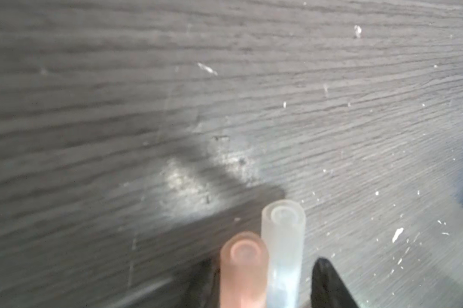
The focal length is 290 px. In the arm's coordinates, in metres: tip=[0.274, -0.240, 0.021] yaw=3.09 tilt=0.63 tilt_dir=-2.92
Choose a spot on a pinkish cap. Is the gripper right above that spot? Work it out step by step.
Pinkish cap: pixel (242, 295)
Going straight down, the gripper lands at: (261, 279)
Gap right in the image ≈ -0.007 m
Gap up in the image ≈ -0.001 m
Image right, in the arm's axes = (cos(yaw), sin(yaw)) = (cos(3.09), sin(3.09)) = (-0.999, 0.052)
Image up, in the arm's axes = (-sin(yaw), cos(yaw)) = (-0.052, -0.999)
Move = gap right · image right + gap up · image up = -0.007 · (-0.999, 0.052) + (-0.001) · (-0.052, -0.999) = (0.007, 0.001) m
New position = tip + move = (0.274, -0.240) + (0.007, 0.001) = (0.281, -0.239) m
Distance to move = √(0.007² + 0.001²) = 0.007 m
Lined up (within 0.02 m)? 0.007 < 0.02, so yes
